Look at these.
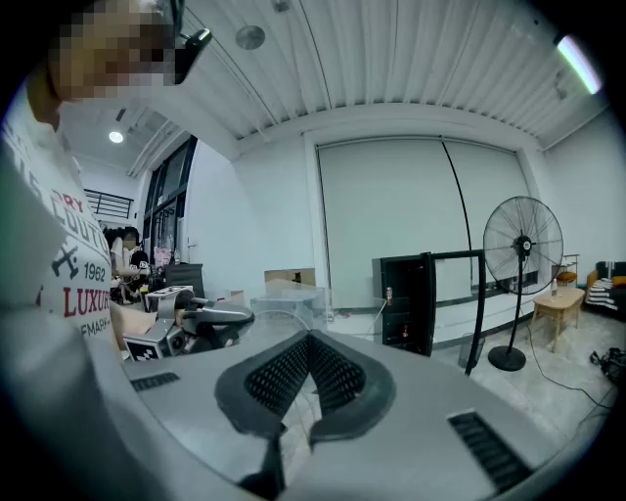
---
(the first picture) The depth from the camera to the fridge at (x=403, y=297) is 1.00 meters.
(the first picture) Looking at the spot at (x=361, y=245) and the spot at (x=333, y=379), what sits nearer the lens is the spot at (x=333, y=379).
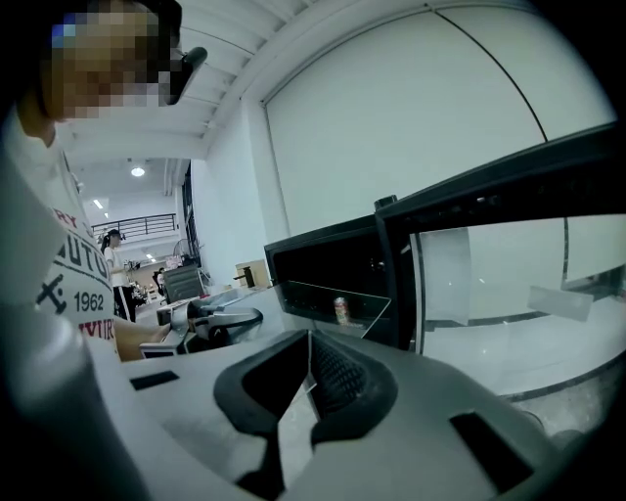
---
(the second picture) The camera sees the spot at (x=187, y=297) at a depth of 1.51 meters.
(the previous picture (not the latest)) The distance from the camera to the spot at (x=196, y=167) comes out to 2.20 meters.
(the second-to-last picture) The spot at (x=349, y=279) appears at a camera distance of 1.47 meters.
